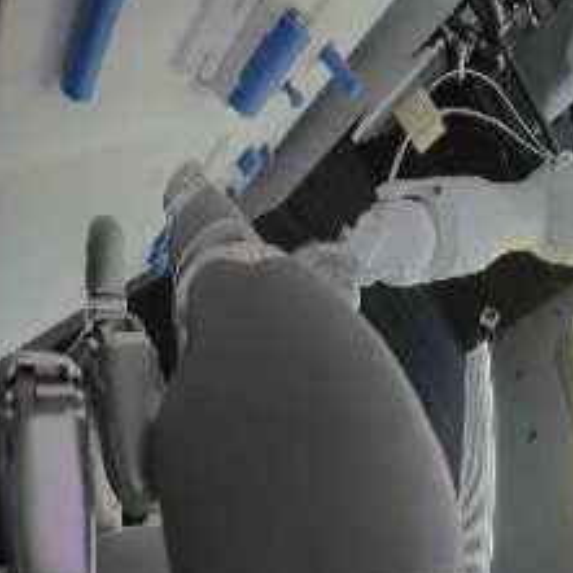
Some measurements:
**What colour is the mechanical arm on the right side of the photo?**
The arm on the right is white.

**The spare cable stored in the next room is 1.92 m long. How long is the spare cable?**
1.92 m

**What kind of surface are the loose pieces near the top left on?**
A pale, flat surface

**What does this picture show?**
A close view of a grey robotic hand near a pale surface with several blue pieces on it, with a white mechanical arm and cables behind.

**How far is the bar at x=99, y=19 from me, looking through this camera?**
9.9 cm

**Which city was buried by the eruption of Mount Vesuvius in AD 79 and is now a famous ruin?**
Pompeii was buried by the eruption of Mount Vesuvius in AD 79.

